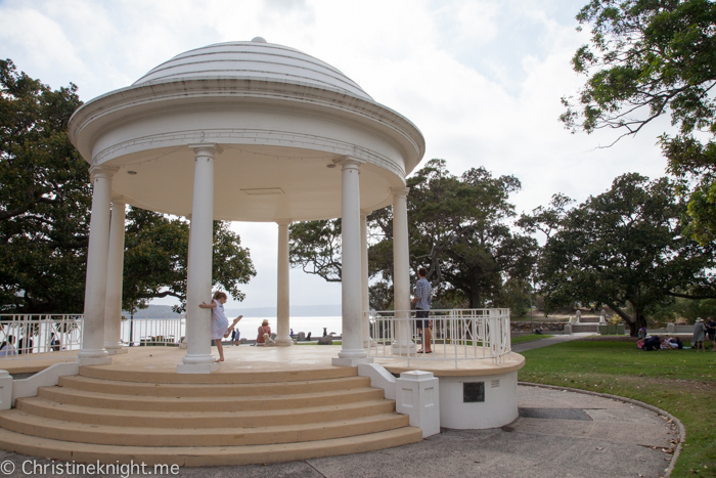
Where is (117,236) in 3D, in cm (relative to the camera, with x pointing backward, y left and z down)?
(-1294, 648, -6)

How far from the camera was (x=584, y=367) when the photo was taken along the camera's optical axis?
18.2m

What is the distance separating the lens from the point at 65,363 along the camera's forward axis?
909cm

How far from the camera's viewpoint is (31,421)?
7.34 meters

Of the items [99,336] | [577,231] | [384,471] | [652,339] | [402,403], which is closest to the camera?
[384,471]

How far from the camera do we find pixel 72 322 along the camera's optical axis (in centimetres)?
1129

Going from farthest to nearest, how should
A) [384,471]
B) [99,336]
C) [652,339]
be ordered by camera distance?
[652,339] → [99,336] → [384,471]

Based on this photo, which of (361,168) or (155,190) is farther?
(155,190)

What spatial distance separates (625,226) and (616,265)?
3.24 m

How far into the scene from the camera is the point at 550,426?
28.8 feet

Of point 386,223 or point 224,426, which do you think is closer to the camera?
point 224,426

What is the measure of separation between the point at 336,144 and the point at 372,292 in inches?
1092

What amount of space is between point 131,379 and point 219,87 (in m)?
5.39

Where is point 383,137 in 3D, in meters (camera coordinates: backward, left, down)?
(-10.78, -0.56, -2.27)

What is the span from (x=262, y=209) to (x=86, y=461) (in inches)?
400

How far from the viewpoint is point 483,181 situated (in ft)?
114

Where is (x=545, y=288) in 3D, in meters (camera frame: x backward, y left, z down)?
(-31.88, -12.45, 3.26)

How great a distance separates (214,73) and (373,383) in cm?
714

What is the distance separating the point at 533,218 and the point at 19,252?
100 feet

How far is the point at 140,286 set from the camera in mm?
20391

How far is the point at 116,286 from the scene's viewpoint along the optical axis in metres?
12.6

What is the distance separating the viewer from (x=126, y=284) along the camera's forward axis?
19984 mm

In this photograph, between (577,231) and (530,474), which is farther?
(577,231)
